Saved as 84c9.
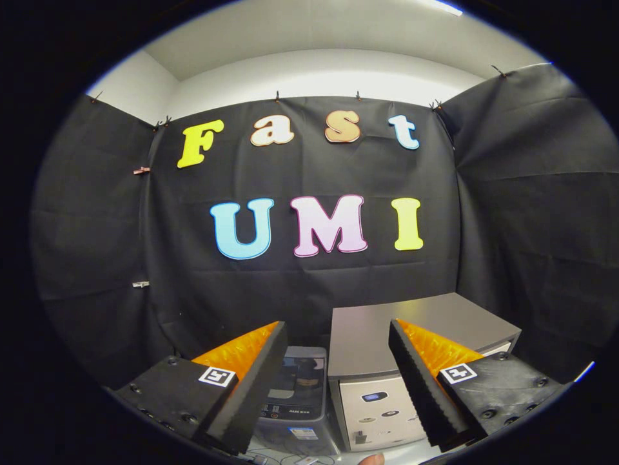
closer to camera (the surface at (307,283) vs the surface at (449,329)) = The surface at (449,329).
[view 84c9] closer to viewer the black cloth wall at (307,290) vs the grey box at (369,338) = The grey box.
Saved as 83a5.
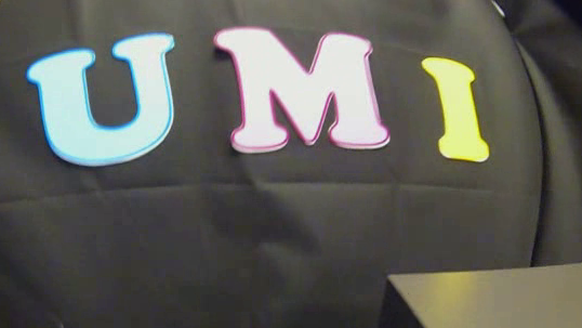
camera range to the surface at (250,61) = 28.6 inches.
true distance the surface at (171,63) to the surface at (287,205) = 16.1 inches.
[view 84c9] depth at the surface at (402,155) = 39.8 inches.
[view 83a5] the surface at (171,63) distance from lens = 27.2 inches.
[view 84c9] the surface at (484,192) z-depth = 30.5 inches.
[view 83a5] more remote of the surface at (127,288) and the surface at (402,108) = The surface at (402,108).
